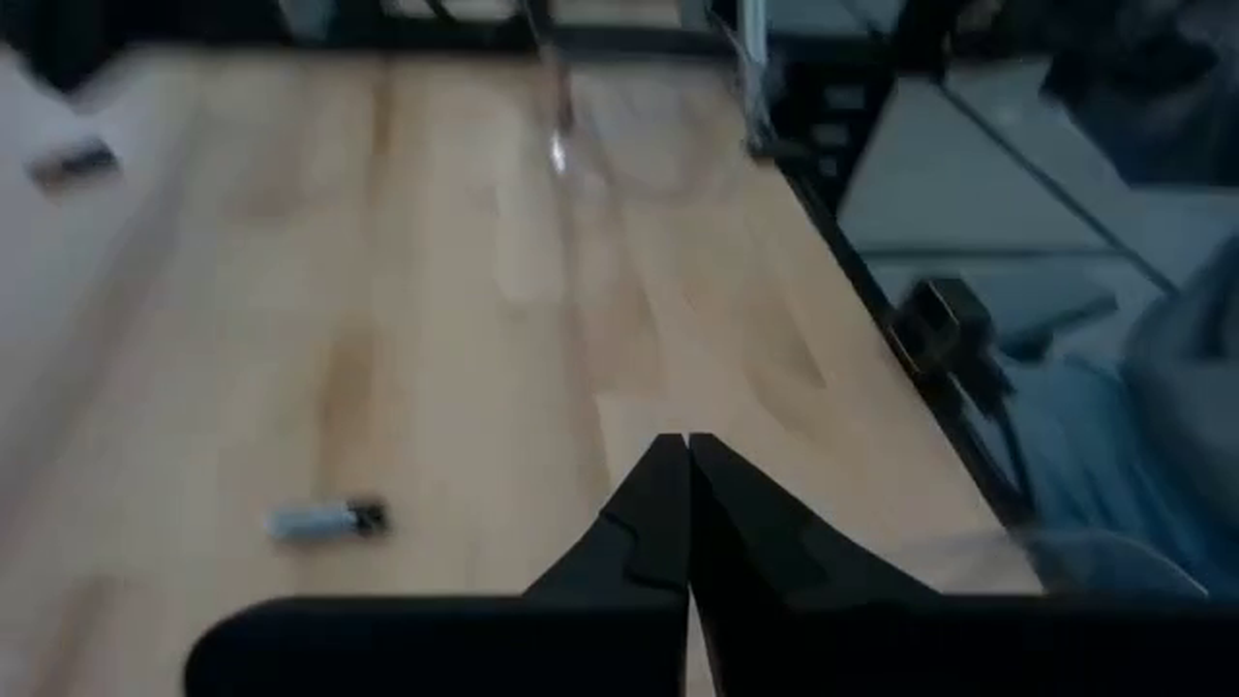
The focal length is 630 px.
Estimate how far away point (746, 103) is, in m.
0.611
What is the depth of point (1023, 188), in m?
2.318
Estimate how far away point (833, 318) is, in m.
0.419
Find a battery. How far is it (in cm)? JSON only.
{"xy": [326, 521], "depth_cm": 26.9}
